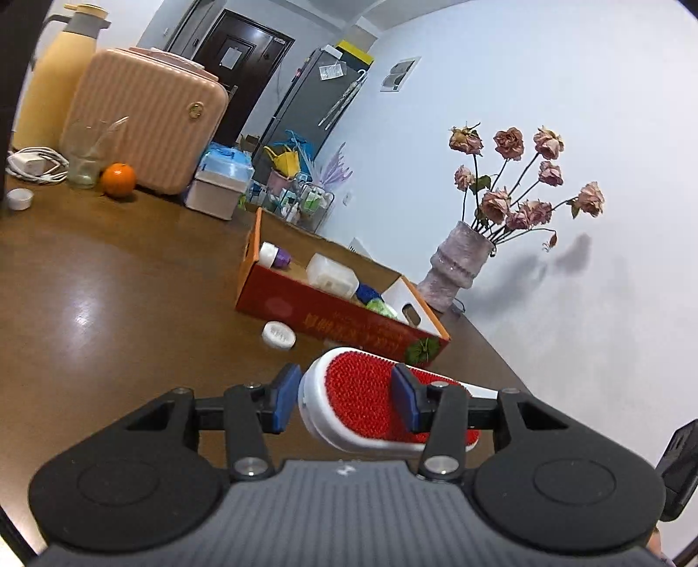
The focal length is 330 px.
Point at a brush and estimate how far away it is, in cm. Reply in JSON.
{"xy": [371, 403], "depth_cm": 12.7}
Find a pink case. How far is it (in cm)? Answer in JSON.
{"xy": [148, 120], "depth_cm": 43.3}
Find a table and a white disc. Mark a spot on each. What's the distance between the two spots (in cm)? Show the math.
Table: at (108, 305), depth ≈ 26.4 cm
White disc: at (278, 334), depth ≈ 37.9 cm
Gap across the image ≈ 16.3 cm
Depth gap = 37.9 − 26.4 = 11.5 cm
Total distance = √(gap across the image² + depth gap²) = √(16.3² + 11.5²) = 19.9 cm
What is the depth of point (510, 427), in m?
0.07
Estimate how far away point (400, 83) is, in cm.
200.7
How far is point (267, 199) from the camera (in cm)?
266.6
